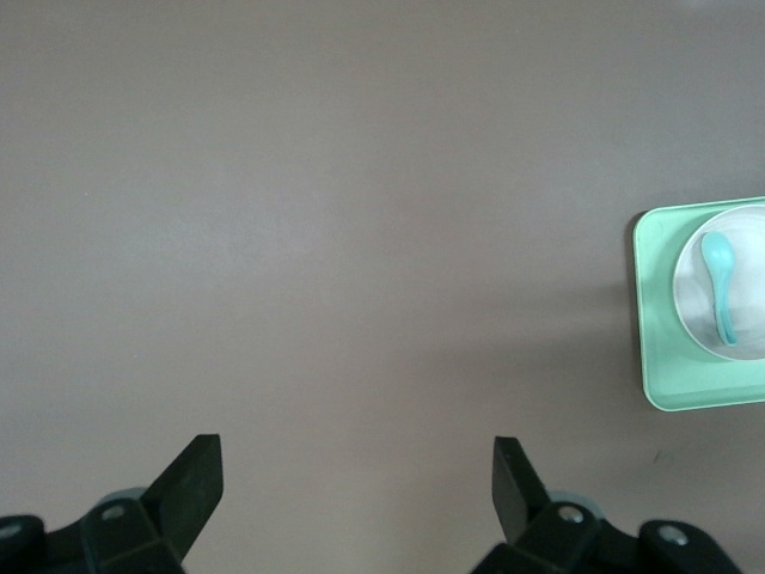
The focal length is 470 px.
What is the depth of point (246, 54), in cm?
57.5
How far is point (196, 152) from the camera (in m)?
0.58
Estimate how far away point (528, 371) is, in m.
0.60
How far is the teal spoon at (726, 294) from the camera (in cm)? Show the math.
Actual span ≈ 14.5 cm
Edge pixels: (714, 232), (736, 344)
Apparent span = √((736 − 714)² + (344 − 232)²) = 114 px
Depth = focal length × actual span ÷ apparent span = 470 × 14.5 ÷ 114 = 59.8 cm
